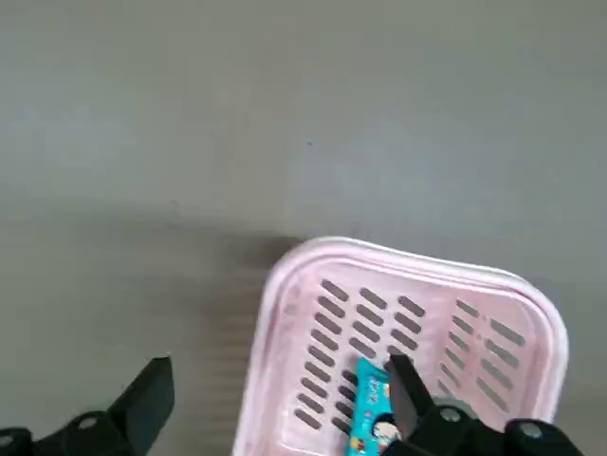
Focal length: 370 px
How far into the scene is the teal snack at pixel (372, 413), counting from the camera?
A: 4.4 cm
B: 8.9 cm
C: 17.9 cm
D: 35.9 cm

D

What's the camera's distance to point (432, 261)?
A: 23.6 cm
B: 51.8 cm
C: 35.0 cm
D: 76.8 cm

A

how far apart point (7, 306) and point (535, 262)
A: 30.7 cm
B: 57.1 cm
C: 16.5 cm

B

